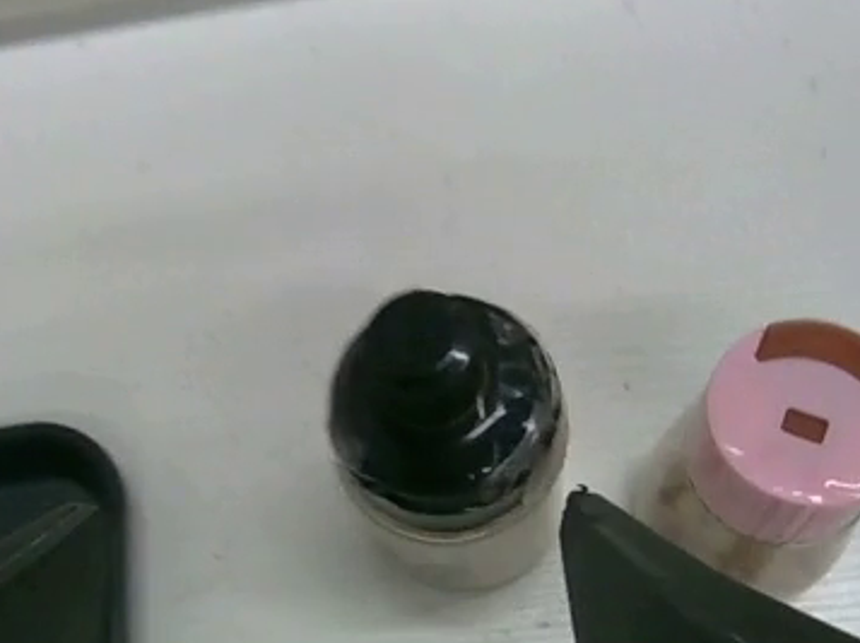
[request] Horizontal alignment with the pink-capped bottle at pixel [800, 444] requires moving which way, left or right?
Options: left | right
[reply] right
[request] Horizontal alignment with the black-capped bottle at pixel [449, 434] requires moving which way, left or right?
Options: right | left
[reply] right
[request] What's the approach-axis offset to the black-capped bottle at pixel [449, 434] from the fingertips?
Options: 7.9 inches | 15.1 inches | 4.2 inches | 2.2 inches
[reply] 2.2 inches
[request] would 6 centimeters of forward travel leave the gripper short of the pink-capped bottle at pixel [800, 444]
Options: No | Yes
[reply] No
